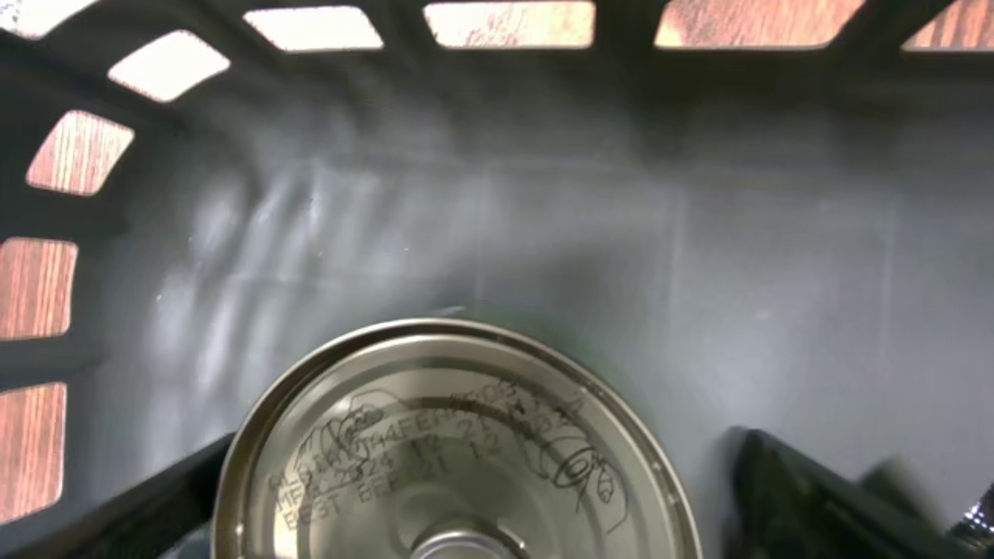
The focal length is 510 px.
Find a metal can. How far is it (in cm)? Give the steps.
Position in the image: (437, 444)
Endpoints: (235, 438), (653, 438)
Span in the image = 653 - 235 = 418 px
True span: about 6.4 cm
Depth = focal length * true span / span in the image = 510 * 6.4 / 418 = 7.8 cm
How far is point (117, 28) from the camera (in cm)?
7.8
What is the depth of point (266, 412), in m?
0.08
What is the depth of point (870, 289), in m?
0.10
